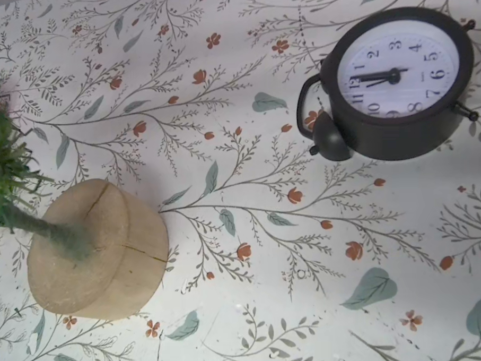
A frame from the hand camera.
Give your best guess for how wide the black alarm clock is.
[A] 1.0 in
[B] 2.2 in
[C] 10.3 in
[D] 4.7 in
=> D
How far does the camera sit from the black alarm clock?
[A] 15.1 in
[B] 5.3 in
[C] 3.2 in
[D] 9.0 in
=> D
